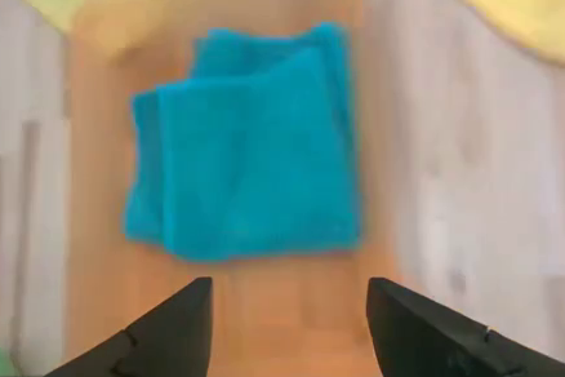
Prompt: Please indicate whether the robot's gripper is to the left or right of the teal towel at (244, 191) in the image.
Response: right

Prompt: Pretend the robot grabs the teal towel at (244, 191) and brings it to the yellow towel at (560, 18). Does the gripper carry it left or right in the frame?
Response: right

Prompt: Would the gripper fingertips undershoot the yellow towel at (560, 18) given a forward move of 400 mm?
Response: No.

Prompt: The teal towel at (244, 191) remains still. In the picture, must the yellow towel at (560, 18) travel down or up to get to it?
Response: down

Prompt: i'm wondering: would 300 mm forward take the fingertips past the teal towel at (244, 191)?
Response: Yes.

